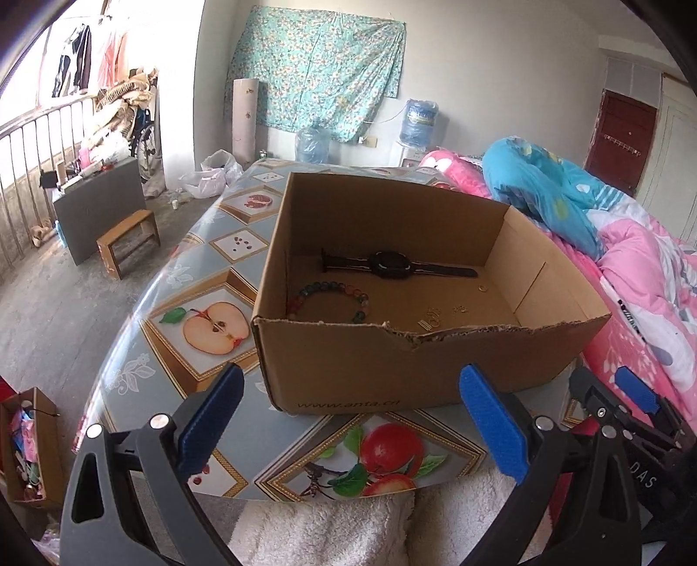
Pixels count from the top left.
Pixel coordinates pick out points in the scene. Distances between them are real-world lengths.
point (446, 466) to point (196, 357) dist: 23.7cm.
Distance (the black wristwatch at pixel (392, 264), point (387, 297)): 4.9cm.
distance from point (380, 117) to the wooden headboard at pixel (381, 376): No wooden headboard in this image.
brown cardboard box pixel: (392, 370)
